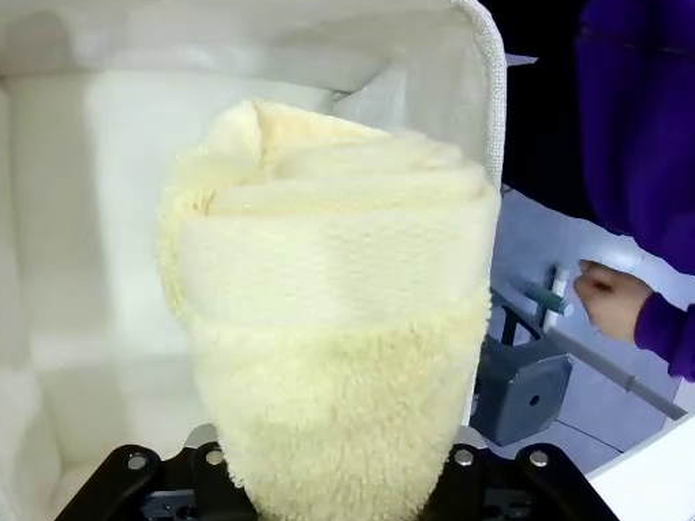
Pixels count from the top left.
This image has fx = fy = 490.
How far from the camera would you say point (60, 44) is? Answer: Its depth is about 17.1 cm.
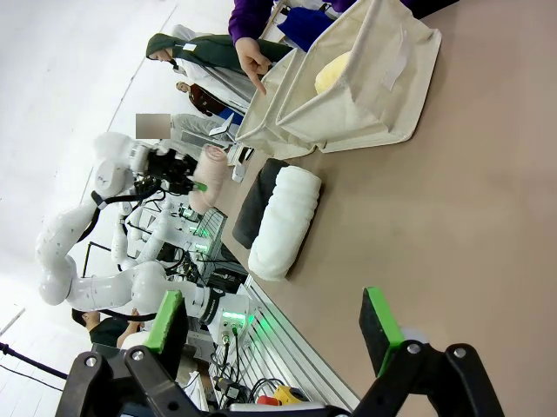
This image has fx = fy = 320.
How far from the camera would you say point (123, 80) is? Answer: Its depth is about 463.3 cm.
